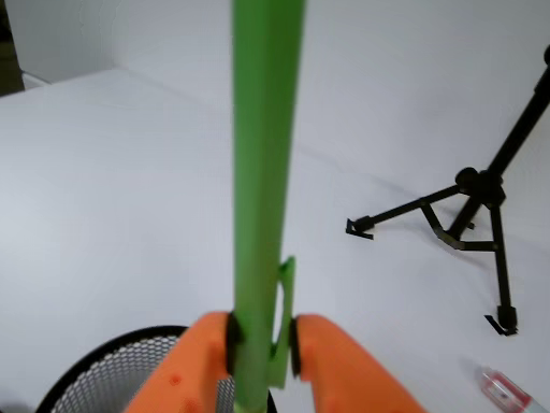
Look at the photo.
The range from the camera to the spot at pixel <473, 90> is 410 mm.
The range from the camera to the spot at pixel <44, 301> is 272 mm.
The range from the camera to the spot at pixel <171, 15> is 536 mm.
